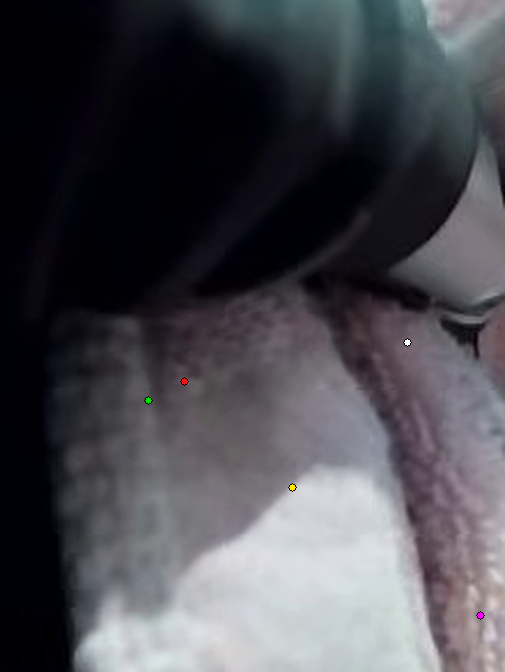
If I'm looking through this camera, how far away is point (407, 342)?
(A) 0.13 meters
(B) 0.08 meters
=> B
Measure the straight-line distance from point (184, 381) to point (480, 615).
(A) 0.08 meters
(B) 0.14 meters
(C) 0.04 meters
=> C
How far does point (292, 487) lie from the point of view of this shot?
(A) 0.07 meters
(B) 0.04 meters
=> A
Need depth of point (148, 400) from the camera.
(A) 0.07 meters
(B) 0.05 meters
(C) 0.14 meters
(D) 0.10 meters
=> A
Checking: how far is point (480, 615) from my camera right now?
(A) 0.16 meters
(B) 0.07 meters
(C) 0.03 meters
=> B
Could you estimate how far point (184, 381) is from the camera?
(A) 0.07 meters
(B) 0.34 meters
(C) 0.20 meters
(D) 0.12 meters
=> A
